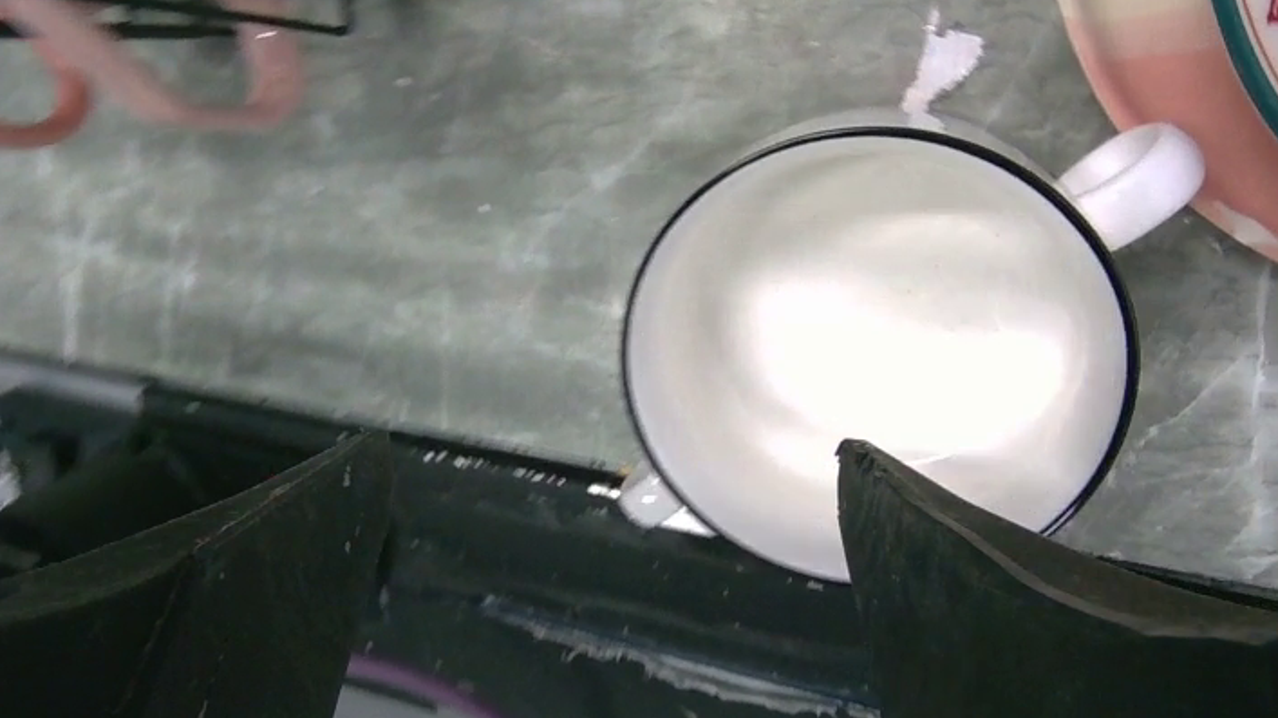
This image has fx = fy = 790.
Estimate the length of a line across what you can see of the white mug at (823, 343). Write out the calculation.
Physical size ≈ 10.5 cm
Edge pixels: (624, 333), (1137, 360)
Apparent size = sqrt((1137 - 624)^2 + (360 - 333)^2) = 514 px
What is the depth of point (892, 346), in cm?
21.6
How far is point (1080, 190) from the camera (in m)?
0.156
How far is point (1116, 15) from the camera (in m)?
0.163
